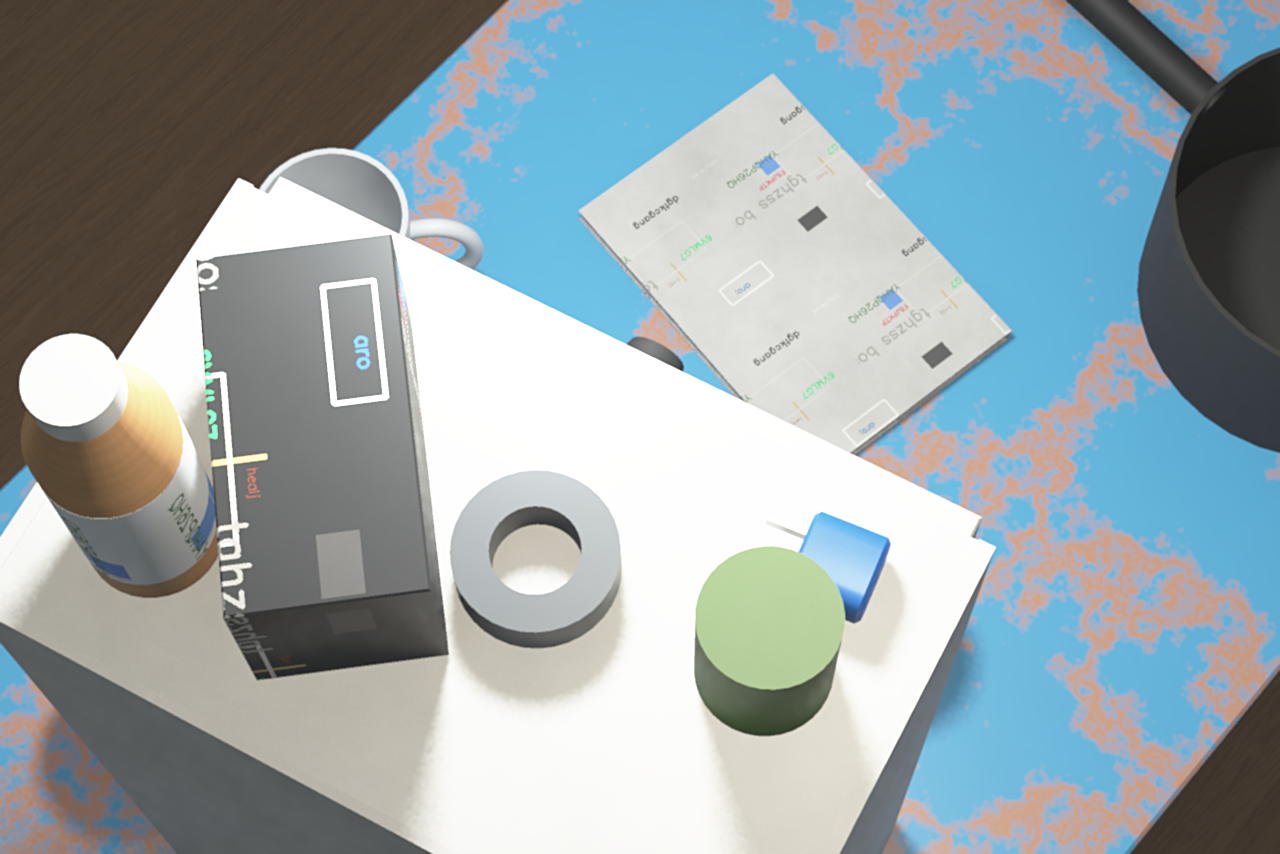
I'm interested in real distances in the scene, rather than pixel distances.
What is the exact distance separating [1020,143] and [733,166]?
0.547 feet

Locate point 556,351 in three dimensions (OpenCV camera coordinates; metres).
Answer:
(-0.030, -0.027, 0.913)

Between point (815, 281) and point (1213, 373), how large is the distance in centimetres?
22.4

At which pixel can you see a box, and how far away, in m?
[319,458], 0.821 m

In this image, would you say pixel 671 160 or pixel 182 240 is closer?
pixel 671 160

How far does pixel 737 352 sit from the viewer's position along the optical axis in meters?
1.388

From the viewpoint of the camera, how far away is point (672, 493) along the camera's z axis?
0.892 metres

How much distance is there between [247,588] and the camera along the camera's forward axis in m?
0.805

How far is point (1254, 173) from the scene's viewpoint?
143.4 centimetres

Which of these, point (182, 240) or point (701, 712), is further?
point (182, 240)

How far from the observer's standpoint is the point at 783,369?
138.4 cm

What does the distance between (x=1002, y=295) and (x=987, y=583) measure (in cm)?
17.1

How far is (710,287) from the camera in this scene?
1.403 m

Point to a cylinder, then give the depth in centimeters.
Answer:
(767, 640), 81.1 centimeters

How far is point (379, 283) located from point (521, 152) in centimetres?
61.4

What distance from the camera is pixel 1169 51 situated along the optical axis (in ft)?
4.367

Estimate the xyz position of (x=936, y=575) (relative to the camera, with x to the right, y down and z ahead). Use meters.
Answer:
(0.103, 0.052, 0.879)

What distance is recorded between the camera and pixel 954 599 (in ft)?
2.872

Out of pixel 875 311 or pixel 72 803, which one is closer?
pixel 72 803
